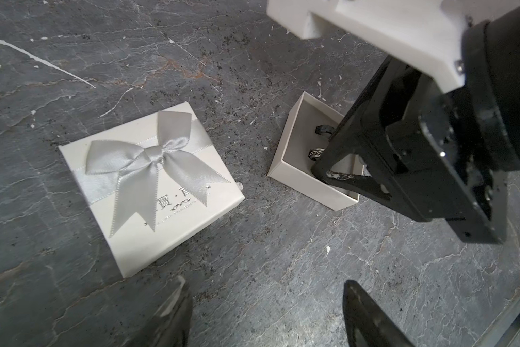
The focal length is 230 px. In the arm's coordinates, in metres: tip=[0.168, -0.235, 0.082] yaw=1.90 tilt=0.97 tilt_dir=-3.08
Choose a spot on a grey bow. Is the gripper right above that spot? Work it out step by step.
Grey bow: pixel (150, 185)
Going straight down, the gripper lands at: (231, 293)
Error right in the image ≈ -0.057 m
Error up in the image ≈ 0.052 m
Image right, in the arm's axes = (cos(yaw), sin(yaw)) = (cos(1.90), sin(1.90)) = (-0.323, 0.946)
Image up, in the arm's axes = (-sin(yaw), cos(yaw)) = (-0.946, -0.323)
Move = error right · image right + error up · image up = -0.057 · (-0.323, 0.946) + 0.052 · (-0.946, -0.323) = (-0.031, -0.071) m
Goal = tip + move = (0.168, -0.235) + (-0.031, -0.071) = (0.137, -0.306) m
Distance to move = √((-0.031)² + (-0.071)²) = 0.077 m
Lined up (within 0.02 m)? 0.077 ≥ 0.02, so no
